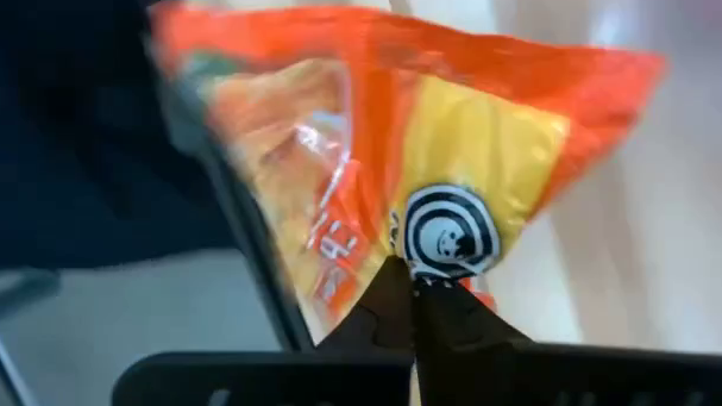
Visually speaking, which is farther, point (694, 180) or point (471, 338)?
point (694, 180)

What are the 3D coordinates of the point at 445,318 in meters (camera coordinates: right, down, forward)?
(0.015, 0.021, 0.071)

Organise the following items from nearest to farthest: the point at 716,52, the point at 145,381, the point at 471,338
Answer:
the point at 145,381, the point at 471,338, the point at 716,52

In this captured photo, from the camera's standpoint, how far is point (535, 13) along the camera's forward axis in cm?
14.9

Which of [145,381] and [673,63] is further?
[673,63]

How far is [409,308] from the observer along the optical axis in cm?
7.5

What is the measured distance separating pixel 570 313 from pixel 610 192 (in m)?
0.060

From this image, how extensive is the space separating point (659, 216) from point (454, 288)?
140 mm

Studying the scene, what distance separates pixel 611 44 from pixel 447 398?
153 millimetres

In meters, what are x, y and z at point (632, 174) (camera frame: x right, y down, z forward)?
(0.116, -0.012, 0.166)

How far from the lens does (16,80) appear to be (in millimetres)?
222

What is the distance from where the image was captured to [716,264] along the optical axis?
17.3 centimetres

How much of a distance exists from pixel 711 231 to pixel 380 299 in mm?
176

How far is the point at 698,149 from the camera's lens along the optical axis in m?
0.160

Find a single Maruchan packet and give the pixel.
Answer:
(384,158)

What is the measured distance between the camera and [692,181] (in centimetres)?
16.5

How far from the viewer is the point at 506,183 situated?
101mm

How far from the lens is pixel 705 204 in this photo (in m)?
0.167
